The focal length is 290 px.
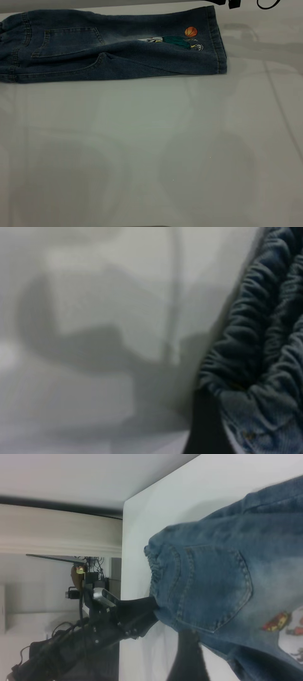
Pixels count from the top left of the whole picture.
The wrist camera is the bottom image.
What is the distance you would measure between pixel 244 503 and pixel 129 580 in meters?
0.547

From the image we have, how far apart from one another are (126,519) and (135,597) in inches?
9.82

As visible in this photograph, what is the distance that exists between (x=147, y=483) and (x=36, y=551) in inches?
16.14

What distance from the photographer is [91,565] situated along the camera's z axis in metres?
2.285

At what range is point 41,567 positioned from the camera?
2.944 m

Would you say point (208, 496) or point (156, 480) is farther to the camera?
point (156, 480)

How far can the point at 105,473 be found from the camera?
2.077 feet

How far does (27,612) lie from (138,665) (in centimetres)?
260.7

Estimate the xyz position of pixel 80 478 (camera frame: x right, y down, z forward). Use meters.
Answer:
(-0.160, -0.214, 0.680)

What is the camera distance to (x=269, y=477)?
33.1 centimetres

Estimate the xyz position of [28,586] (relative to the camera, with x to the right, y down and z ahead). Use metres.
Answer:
(-1.227, 0.170, 2.965)

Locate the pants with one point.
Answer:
(222, 581)

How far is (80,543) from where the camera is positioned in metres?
0.912

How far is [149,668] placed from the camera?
68.7 cm

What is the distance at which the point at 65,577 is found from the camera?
306.0cm

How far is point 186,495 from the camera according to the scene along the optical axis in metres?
0.519

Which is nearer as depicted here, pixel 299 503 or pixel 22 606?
pixel 299 503

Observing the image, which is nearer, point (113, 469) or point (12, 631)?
point (113, 469)
